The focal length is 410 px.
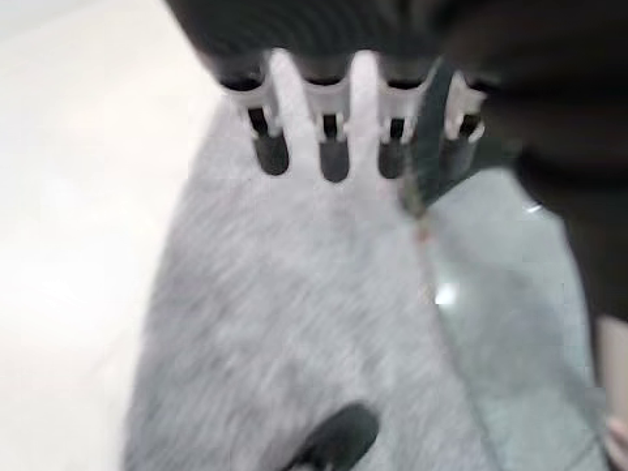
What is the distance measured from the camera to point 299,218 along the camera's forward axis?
0.711m

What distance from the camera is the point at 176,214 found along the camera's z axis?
72.6 cm

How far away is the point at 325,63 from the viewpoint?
0.322 feet

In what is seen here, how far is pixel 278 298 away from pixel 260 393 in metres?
0.144

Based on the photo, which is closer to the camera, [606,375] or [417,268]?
[606,375]

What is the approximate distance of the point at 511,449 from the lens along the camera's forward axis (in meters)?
0.541

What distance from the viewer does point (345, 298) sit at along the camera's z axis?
644mm

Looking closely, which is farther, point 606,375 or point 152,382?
point 152,382

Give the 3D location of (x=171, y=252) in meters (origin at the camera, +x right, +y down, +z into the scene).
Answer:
(-0.228, 0.030, 0.695)

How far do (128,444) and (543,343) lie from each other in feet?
2.026

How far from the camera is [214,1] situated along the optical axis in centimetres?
7.7

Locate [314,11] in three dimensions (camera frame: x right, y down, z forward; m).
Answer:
(0.000, -0.038, 0.074)

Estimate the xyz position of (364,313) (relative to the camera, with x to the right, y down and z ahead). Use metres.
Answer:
(0.079, 0.124, 0.632)

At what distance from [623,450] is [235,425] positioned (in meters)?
0.568

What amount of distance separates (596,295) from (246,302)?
0.620m

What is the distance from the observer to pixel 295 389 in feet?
1.934

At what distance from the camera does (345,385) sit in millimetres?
588

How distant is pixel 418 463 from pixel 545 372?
235 millimetres

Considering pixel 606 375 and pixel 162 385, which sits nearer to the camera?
pixel 606 375

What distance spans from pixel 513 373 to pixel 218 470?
44.3 centimetres

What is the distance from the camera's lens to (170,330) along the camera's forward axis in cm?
63.7
